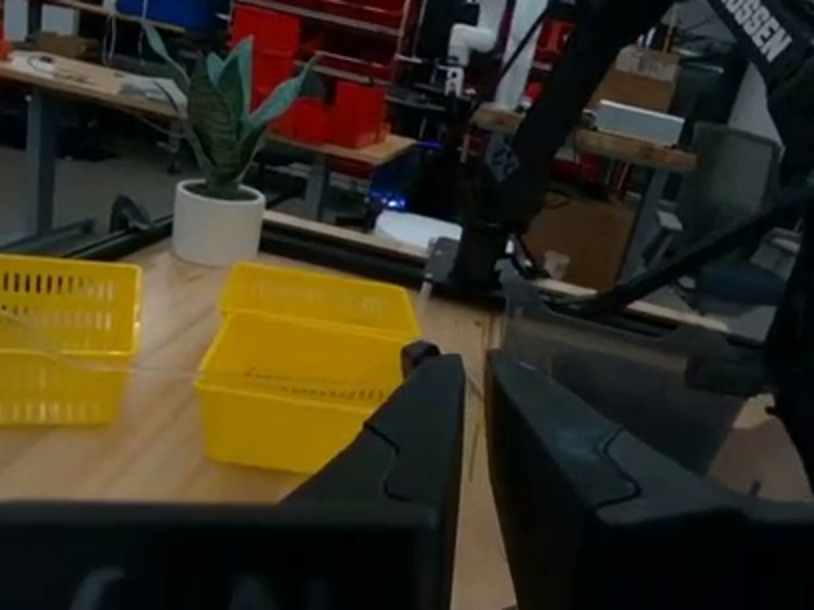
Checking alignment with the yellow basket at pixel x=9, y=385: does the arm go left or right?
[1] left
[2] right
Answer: 1
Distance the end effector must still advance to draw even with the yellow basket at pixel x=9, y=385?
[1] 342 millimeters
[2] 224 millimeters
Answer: 2
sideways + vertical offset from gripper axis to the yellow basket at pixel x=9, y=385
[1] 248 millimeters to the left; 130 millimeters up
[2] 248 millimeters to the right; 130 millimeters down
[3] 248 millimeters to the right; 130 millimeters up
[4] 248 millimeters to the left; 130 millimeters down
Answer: 4
